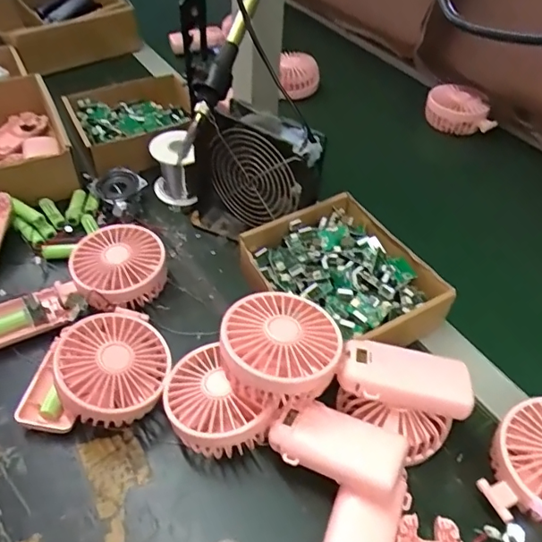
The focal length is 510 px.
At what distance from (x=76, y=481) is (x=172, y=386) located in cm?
9.7

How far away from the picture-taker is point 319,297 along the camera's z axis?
0.455 metres

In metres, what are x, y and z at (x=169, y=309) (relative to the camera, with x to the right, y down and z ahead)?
(-0.098, 0.037, 0.491)

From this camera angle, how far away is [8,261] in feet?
1.747

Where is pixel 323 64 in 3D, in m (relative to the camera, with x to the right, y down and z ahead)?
(0.081, -0.319, 0.783)

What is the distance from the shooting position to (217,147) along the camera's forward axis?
0.531 meters

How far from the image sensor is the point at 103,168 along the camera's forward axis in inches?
24.59

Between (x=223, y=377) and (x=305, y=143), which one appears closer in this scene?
(x=223, y=377)

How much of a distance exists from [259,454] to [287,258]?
7.16 inches

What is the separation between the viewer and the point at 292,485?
382 mm

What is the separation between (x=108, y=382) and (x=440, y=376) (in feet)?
0.815

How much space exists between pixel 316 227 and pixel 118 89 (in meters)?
0.347

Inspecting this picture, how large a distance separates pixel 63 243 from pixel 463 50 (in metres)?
0.685

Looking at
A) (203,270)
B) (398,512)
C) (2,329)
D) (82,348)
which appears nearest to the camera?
(398,512)

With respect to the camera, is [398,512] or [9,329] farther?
[9,329]

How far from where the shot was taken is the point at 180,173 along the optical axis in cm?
57.0

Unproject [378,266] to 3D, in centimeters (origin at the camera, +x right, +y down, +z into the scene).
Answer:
(10.2, -0.5, 47.9)

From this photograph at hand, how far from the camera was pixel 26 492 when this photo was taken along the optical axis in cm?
37.4

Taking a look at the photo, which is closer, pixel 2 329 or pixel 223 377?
pixel 223 377

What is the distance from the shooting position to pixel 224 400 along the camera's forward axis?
380 millimetres

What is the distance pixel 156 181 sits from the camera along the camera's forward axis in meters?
0.610

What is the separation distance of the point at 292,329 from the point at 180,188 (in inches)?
11.42

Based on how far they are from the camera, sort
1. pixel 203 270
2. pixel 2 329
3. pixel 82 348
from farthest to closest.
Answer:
pixel 203 270 → pixel 2 329 → pixel 82 348
